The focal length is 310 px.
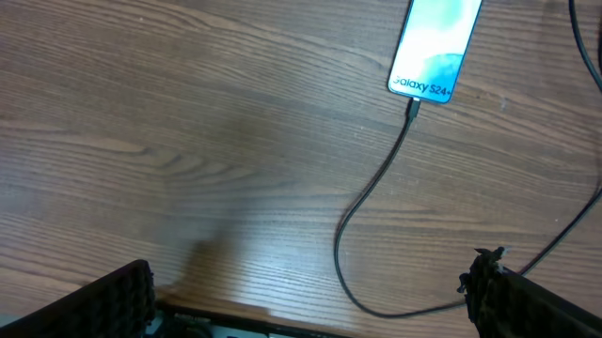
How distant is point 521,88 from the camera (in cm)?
35.8

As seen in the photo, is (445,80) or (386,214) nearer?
(445,80)

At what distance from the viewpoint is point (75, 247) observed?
0.387 meters

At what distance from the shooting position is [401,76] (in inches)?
13.54

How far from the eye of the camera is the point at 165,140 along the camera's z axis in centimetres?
35.9

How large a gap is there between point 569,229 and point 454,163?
7.28 inches

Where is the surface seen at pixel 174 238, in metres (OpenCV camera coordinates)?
(-0.162, 0.087, 0.387)

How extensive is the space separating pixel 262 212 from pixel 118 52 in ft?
0.803

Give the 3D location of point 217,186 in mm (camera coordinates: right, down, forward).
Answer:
(-103, 20, 373)

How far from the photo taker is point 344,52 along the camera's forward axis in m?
0.343

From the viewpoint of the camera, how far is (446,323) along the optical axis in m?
0.426

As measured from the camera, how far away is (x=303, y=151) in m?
0.367

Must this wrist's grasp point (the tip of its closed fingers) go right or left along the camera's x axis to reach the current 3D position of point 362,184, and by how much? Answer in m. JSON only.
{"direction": "right", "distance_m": 0.076}

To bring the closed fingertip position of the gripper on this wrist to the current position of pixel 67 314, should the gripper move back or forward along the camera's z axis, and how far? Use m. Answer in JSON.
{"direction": "back", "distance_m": 0.033}

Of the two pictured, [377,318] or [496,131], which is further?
[377,318]

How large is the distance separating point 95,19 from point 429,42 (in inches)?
14.41

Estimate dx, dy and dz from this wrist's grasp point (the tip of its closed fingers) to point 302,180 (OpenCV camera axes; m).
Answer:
(0.001, -0.020, 0.280)

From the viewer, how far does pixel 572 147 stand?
0.375m

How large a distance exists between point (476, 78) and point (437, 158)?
0.333ft

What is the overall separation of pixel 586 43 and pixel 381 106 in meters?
0.245

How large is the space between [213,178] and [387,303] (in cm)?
28.6

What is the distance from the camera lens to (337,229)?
39.0 centimetres

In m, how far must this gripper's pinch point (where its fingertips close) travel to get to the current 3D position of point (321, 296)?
0.345

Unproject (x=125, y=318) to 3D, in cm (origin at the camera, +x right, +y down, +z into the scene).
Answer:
(-4.8, 4.0, 8.2)

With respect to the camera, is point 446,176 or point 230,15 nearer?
point 230,15
